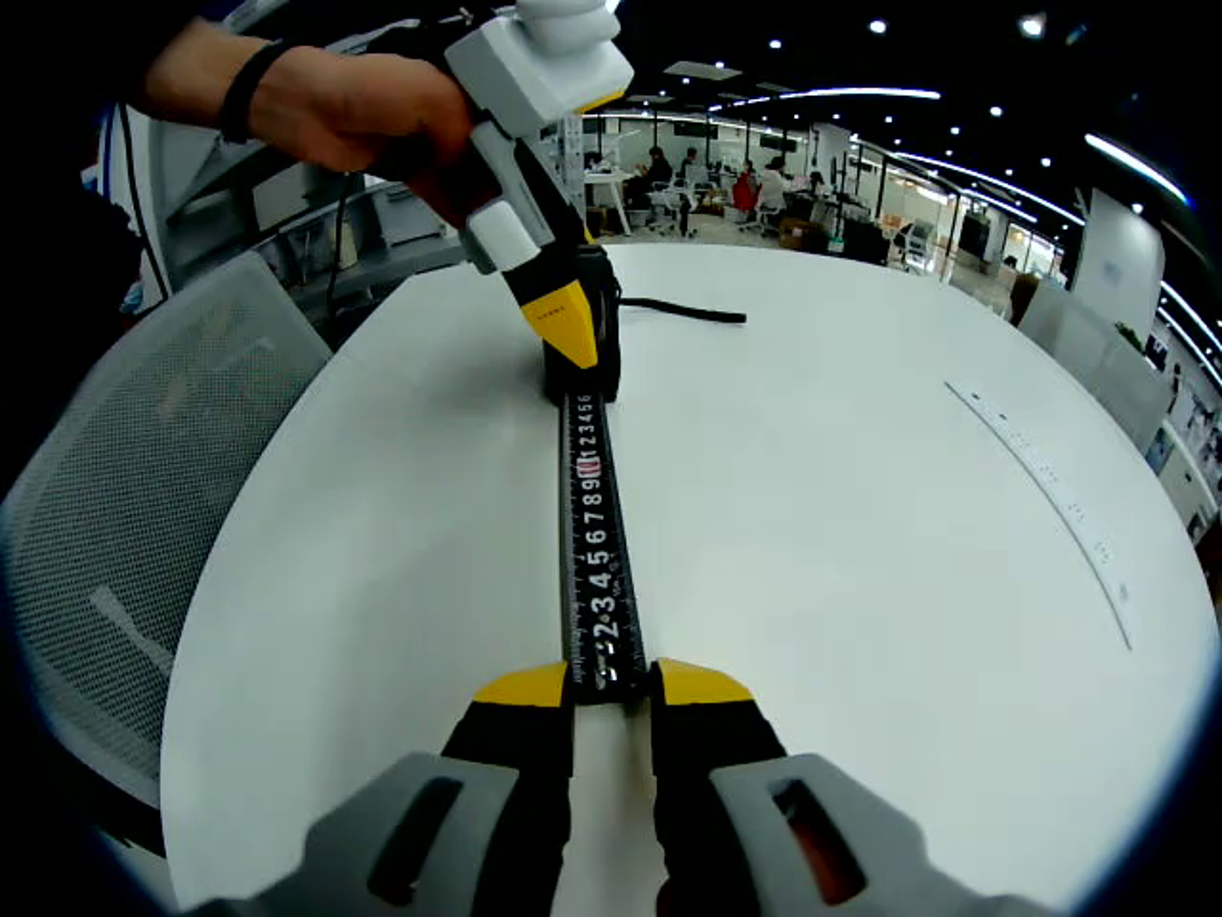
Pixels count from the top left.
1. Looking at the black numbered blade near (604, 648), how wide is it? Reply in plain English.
Around 24 mm across.
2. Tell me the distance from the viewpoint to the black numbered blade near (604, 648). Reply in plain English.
It's roughly 117 mm from the lens.
